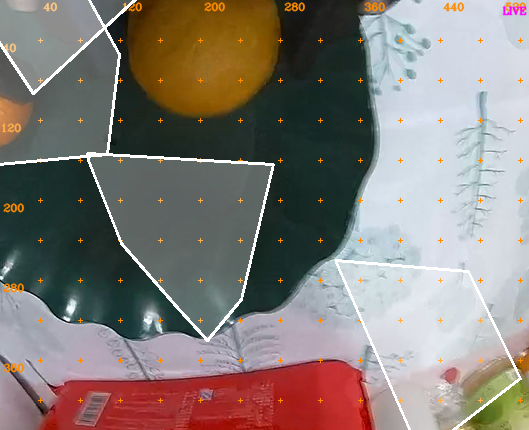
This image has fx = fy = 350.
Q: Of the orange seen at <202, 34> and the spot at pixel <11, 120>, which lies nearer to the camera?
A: Should be the orange seen at <202, 34>.
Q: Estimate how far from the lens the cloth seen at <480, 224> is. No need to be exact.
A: Maybe 0.20 meters.
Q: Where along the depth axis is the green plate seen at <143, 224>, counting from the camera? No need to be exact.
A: I'd estimate 0.17 meters.
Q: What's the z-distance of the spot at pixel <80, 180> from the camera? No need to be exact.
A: 0.16 meters or so.
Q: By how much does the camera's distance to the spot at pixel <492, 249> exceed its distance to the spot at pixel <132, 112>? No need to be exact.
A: Something like 0.07 meters.
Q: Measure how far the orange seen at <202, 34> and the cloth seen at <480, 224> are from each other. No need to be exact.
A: I get 0.21 meters.
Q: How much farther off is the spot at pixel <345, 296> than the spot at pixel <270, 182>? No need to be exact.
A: The spot at pixel <345, 296> is 0.06 meters farther back.
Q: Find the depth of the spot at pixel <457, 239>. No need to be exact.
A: The spot at pixel <457, 239> sits about 0.20 meters away.
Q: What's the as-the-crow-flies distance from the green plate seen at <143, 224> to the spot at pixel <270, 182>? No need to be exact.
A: 0.07 meters
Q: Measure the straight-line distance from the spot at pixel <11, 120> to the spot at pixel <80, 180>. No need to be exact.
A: Around 0.05 meters.
